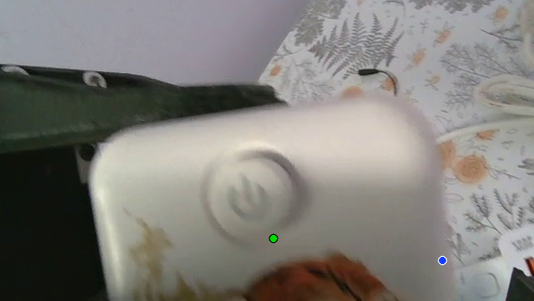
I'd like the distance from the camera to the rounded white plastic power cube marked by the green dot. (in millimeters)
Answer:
63
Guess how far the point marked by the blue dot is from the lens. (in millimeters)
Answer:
61
